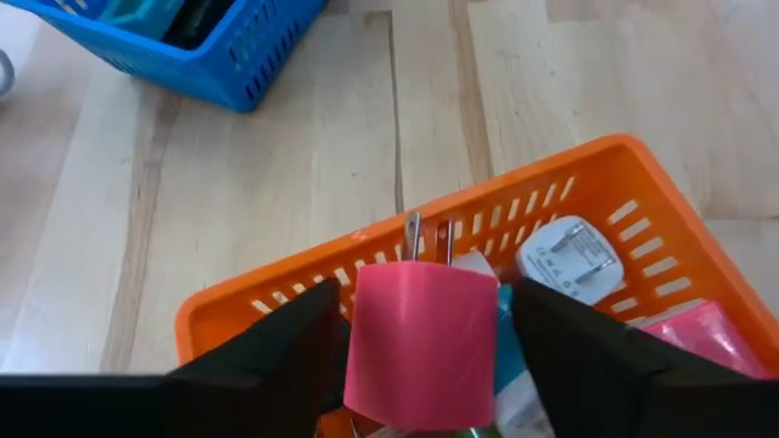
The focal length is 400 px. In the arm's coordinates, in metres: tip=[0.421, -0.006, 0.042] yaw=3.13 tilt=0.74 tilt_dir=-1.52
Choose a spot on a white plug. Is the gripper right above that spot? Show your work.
White plug: pixel (562, 258)
Going straight down, the gripper lands at: (429, 291)
Offset right in the picture ≈ 0.044 m
Offset up in the picture ≈ 0.014 m
Picture right, in the arm's axes = (cos(yaw), sin(yaw)) = (cos(3.13), sin(3.13)) = (-1.000, 0.012)
Picture up, in the arm's axes = (-sin(yaw), cos(yaw)) = (-0.012, -1.000)
Move = offset right × picture right + offset up × picture up = 0.044 × (-1.000, 0.012) + 0.014 × (-0.012, -1.000) = (-0.044, -0.013) m
Goal = tip + move = (0.421, -0.006) + (-0.044, -0.013) = (0.377, -0.019) m
Length of the move = √((-0.044)² + (-0.013)²) = 0.046 m
Lined up (within 0.02 m)? 0.046 ≥ 0.02, so no
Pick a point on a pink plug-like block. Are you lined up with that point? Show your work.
Pink plug-like block: pixel (421, 343)
Going straight down, the gripper lands at: (429, 291)
Offset right in the picture ≈ -0.003 m
Offset up in the picture ≈ -0.015 m
Picture right, in the arm's axes = (cos(yaw), sin(yaw)) = (cos(3.13), sin(3.13)) = (-1.000, 0.012)
Picture up, in the arm's axes = (-sin(yaw), cos(yaw)) = (-0.012, -1.000)
Move = offset right × picture right + offset up × picture up = -0.003 × (-1.000, 0.012) + (-0.015) × (-0.012, -1.000) = (0.003, 0.015) m
Goal = tip + move = (0.421, -0.006) + (0.003, 0.015) = (0.424, 0.009) m
Length of the move = √(0.003² + 0.015²) = 0.015 m
Lined up (within 0.02 m)? 0.015 < 0.02, so yes
